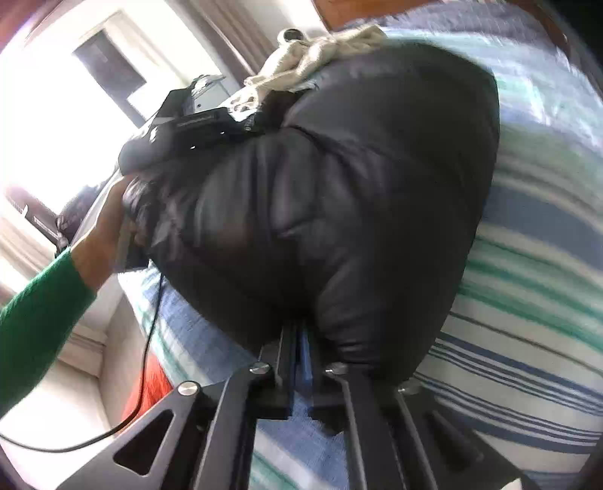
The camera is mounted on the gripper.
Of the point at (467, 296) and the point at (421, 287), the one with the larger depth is the point at (467, 296).
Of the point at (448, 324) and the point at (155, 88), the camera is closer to the point at (448, 324).
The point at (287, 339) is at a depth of 96mm.
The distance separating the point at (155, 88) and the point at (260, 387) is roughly 2870mm.
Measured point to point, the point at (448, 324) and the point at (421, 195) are 76mm apart.
